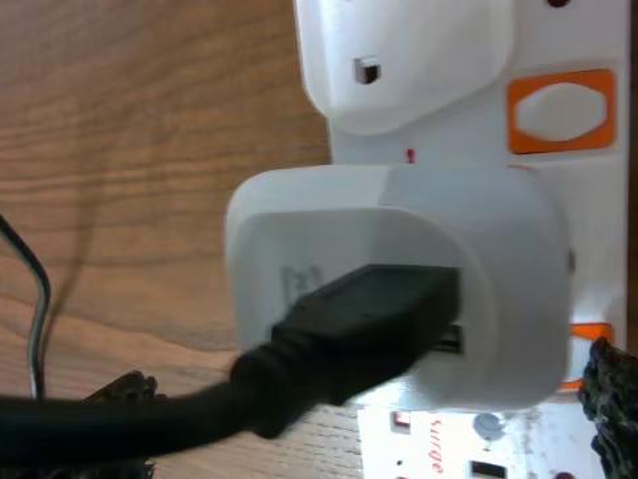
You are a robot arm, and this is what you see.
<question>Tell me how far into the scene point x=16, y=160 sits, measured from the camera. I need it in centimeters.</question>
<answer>Point x=16, y=160 sits about 21.7cm away.</answer>
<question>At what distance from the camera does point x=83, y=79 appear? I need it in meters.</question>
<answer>Somewhere near 0.185m.</answer>
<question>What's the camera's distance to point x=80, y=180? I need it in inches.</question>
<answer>About 7.8in.</answer>
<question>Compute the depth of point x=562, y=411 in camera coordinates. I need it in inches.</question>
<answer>The camera is 3.7in from point x=562, y=411.</answer>
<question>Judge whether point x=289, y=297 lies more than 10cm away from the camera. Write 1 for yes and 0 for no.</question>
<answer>0</answer>
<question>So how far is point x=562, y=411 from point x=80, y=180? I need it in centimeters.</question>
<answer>Somewhere around 20.2cm.</answer>
